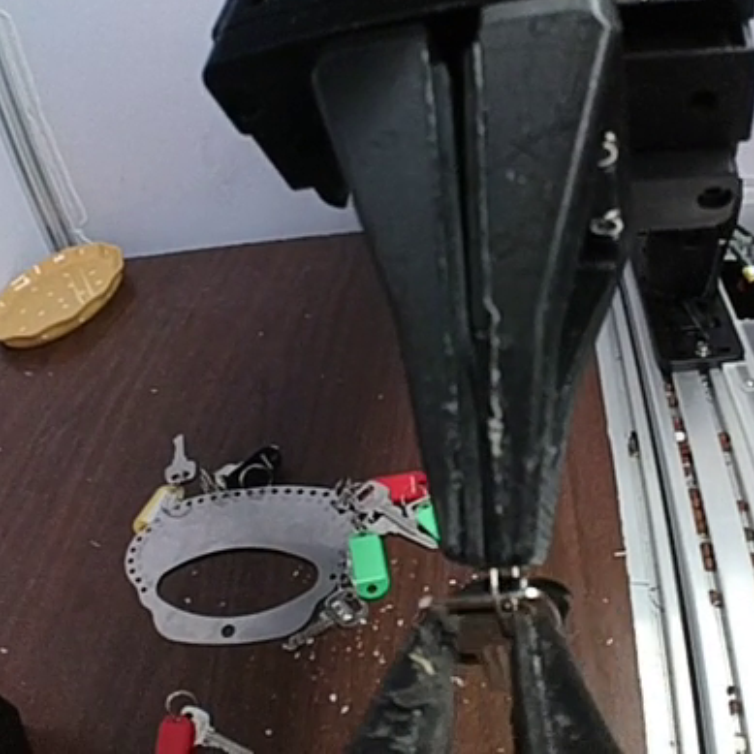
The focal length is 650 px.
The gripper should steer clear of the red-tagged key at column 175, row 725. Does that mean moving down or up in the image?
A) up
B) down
A) up
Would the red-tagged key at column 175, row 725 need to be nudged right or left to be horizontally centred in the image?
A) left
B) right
B) right
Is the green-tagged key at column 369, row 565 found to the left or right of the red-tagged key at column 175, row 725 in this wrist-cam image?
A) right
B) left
A) right
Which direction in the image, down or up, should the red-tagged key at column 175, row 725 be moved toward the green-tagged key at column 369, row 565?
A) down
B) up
B) up
